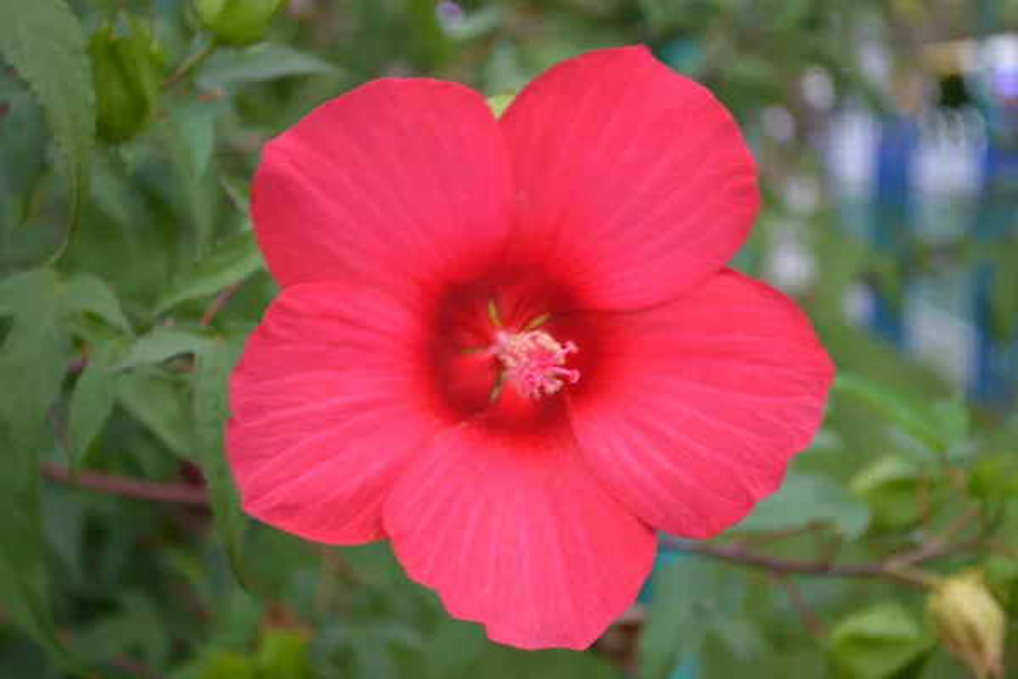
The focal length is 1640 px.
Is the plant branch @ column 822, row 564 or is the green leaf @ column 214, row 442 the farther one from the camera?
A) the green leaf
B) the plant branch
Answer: B
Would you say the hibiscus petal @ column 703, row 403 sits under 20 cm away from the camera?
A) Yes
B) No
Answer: B
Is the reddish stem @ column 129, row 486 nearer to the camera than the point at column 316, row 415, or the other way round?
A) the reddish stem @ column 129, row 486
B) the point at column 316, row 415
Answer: B
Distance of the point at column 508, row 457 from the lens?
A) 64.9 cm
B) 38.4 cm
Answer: B
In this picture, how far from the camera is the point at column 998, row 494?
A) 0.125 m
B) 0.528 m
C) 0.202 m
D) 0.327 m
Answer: B
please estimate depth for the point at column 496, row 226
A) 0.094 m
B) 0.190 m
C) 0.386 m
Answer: C
